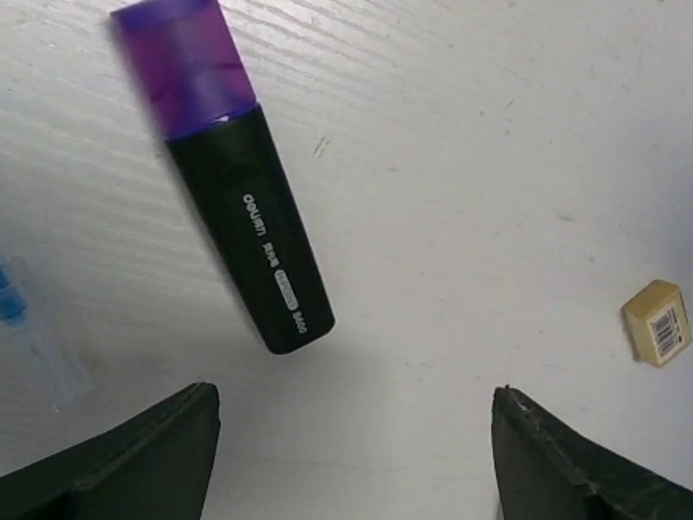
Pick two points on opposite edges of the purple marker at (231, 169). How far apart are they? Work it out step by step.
Physical span ≈ 2.6 cm
Endpoints: (188, 187), (276, 151)
Span in the image = √((276 − 188)² + (187 − 151)²) = 95 px
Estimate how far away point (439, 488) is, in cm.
26.5
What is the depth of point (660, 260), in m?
0.271
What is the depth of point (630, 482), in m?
0.087
